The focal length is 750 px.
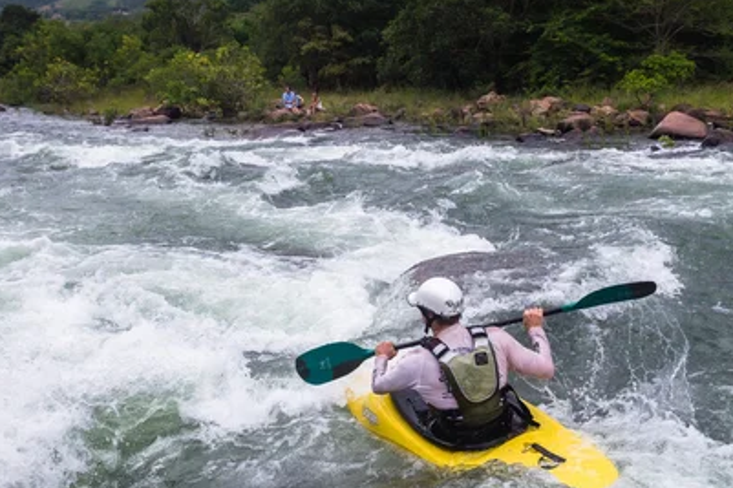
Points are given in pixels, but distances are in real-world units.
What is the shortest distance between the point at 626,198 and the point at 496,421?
6.39 metres

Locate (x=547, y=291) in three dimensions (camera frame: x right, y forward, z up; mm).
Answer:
(1492, 6118, -391)

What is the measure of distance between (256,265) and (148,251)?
141cm

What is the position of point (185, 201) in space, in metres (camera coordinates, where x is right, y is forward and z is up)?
(-2.47, 10.54, 0.57)

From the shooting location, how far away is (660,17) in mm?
18853

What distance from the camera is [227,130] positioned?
19190mm

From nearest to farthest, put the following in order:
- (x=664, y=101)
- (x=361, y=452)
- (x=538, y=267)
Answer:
(x=361, y=452) < (x=538, y=267) < (x=664, y=101)

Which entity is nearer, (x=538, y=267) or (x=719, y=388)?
(x=719, y=388)

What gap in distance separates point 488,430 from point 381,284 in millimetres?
3025

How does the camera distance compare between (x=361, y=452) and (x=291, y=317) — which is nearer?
(x=361, y=452)

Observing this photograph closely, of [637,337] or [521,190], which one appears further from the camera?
[521,190]

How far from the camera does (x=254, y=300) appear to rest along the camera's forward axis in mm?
6437

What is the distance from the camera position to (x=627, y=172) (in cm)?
1090

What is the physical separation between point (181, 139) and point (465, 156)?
7.49 metres

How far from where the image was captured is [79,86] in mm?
29548

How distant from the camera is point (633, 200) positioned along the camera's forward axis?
922cm

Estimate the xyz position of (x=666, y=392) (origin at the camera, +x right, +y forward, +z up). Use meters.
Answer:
(1.86, 4.53, -0.92)

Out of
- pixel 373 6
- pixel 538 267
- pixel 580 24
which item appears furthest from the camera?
pixel 373 6

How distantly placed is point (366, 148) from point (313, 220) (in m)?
5.64

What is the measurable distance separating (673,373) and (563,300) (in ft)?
4.36

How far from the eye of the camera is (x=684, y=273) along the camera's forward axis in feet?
21.2

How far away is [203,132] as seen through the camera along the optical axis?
1898 cm

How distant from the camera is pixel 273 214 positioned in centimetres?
969
